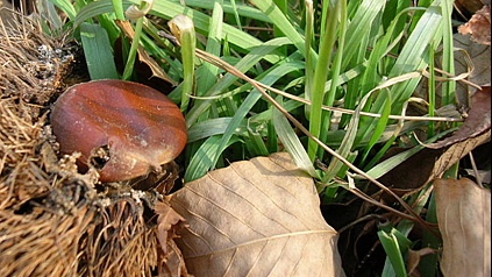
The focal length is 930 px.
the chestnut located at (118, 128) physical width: 2.8 centimetres
